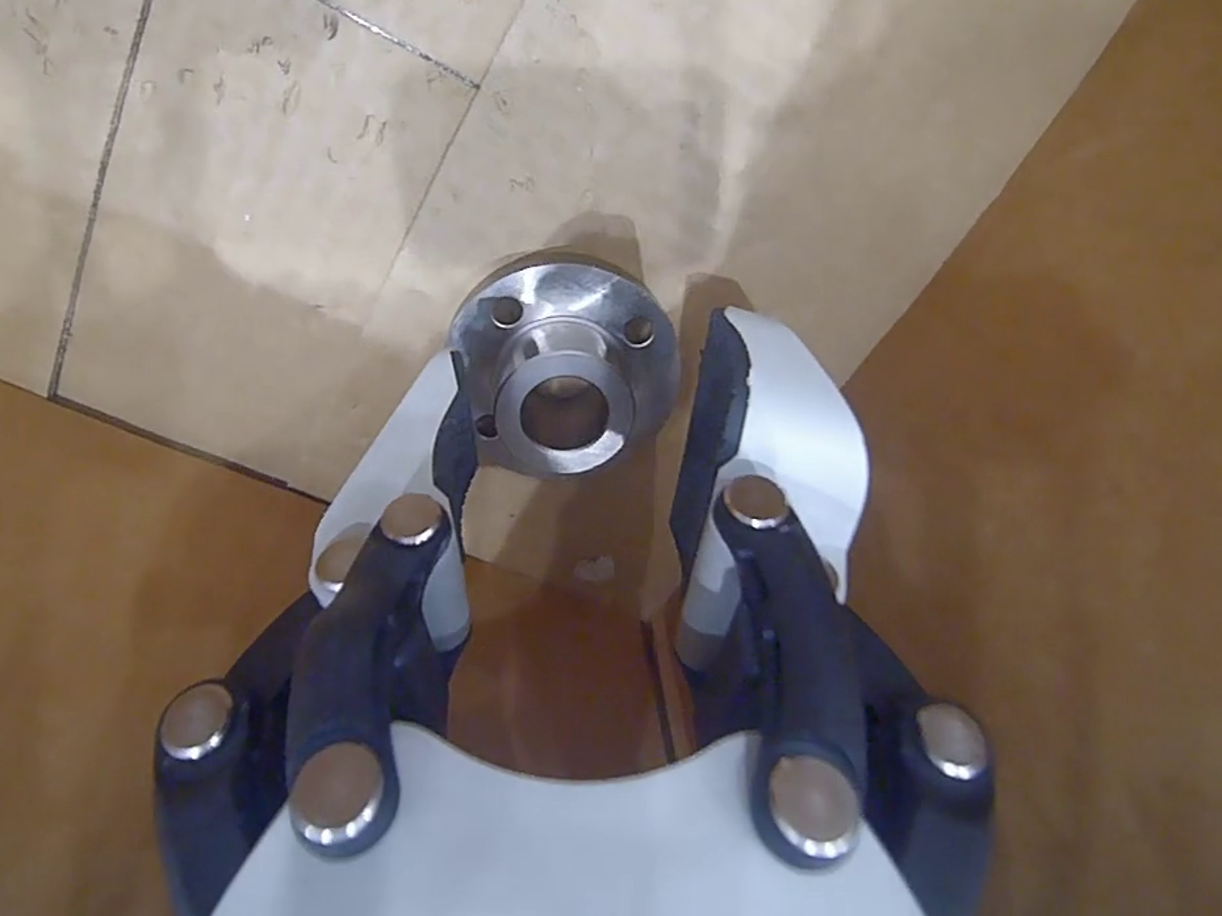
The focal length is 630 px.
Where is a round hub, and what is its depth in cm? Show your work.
Pixel: (569, 354)
Endpoints: (541, 262), (597, 467)
Apparent size = sqrt((597 - 541)^2 + (467 - 262)^2) = 213 px
True size: about 4.9 cm
Depth = focal length * true size / apparent size = 630 * 4.9 / 213 = 14.5 cm
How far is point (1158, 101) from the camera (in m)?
0.11
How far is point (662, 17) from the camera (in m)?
0.12
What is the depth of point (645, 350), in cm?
14.4
